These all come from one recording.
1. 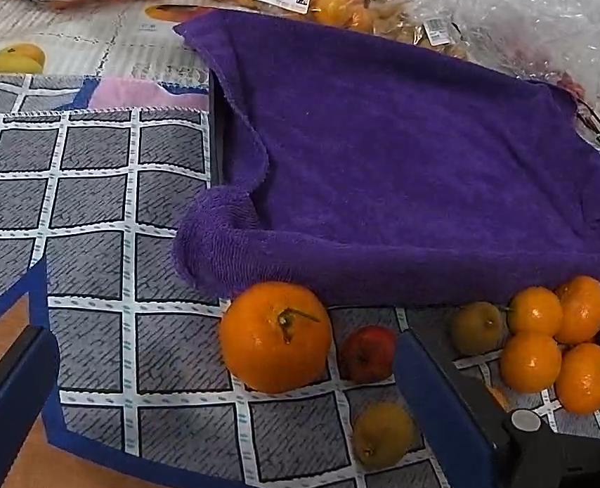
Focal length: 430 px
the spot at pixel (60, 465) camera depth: 12.0 cm.
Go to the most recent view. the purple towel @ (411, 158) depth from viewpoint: 27.6 cm.
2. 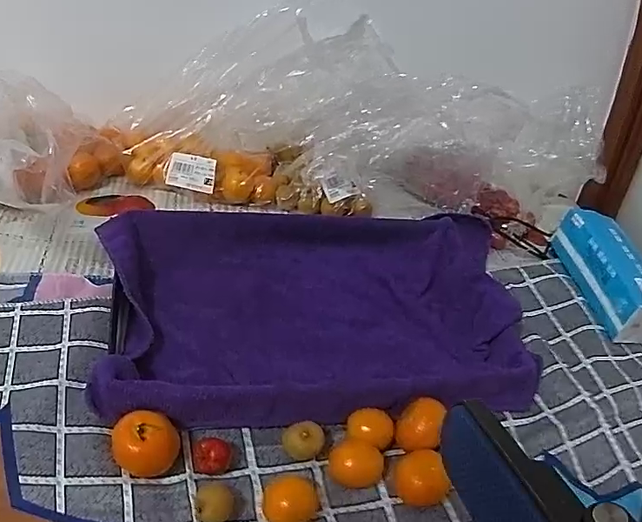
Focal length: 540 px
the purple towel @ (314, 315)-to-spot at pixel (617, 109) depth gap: 27.6 cm.
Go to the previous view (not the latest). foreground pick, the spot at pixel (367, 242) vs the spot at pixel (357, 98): The spot at pixel (367, 242).
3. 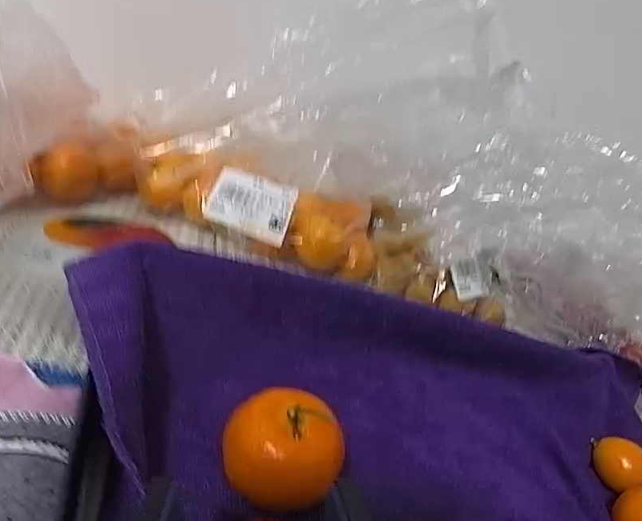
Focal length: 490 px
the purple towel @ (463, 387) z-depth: 26.7 cm.
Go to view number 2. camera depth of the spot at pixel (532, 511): 7.8 cm.
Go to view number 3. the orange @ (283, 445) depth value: 14.4 cm.
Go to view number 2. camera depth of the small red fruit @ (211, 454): 31.0 cm.
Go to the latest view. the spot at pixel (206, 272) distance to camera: 21.7 cm.
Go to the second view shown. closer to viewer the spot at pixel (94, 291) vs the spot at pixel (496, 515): The spot at pixel (496, 515).
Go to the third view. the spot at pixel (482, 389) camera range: 27.3 cm.
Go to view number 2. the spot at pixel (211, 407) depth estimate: 33.2 cm.
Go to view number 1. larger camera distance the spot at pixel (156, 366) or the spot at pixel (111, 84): The spot at pixel (111, 84).
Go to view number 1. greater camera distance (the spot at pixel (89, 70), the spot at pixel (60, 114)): The spot at pixel (89, 70).
